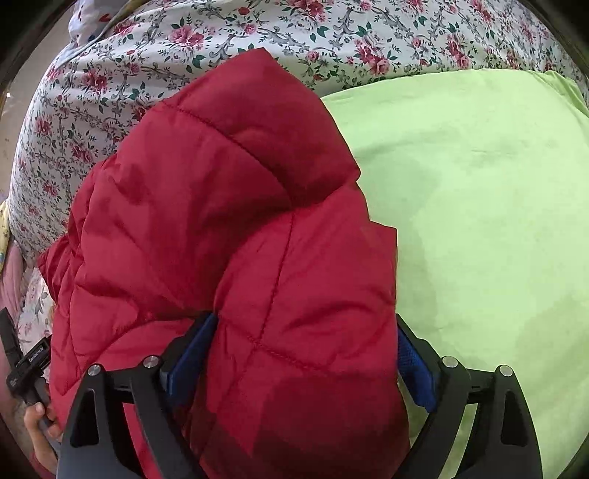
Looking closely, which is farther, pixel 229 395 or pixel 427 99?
pixel 427 99

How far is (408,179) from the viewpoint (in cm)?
14.4

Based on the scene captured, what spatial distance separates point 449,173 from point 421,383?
141mm

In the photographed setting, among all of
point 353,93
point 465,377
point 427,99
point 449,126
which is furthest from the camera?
point 353,93

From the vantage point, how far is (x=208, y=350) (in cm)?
9.6

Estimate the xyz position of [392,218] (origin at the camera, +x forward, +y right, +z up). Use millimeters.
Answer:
(138, 61, 22)

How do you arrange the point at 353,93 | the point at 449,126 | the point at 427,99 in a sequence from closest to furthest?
the point at 449,126 < the point at 427,99 < the point at 353,93

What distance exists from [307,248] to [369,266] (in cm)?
2.8

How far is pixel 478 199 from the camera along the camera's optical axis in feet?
0.379

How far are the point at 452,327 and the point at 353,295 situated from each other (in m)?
0.064

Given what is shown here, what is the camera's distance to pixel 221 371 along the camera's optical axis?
0.089m

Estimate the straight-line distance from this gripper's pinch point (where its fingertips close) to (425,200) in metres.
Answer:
0.110

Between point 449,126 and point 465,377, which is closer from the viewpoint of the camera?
point 465,377

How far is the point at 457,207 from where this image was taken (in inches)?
4.74

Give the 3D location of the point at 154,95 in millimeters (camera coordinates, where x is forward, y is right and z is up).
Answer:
(189, -181, 195)

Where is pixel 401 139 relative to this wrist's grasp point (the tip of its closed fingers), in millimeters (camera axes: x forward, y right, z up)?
(33, 86, 133)

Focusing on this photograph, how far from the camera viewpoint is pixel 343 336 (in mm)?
84

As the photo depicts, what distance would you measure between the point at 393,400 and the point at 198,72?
1.090 ft

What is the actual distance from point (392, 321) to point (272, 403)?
0.202ft

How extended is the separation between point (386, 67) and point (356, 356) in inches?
11.88

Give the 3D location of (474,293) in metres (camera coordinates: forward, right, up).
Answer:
(0.096, 0.097, -0.023)

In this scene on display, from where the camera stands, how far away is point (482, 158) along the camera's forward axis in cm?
12.5

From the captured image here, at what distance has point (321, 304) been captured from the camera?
8.7 centimetres

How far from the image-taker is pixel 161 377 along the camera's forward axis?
0.201 ft

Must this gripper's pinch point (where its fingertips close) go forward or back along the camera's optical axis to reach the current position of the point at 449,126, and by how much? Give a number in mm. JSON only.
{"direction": "forward", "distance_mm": 21}

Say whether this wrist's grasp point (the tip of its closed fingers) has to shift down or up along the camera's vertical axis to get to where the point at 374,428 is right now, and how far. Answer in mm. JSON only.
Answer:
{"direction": "down", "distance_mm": 34}

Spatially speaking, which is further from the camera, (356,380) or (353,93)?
(353,93)
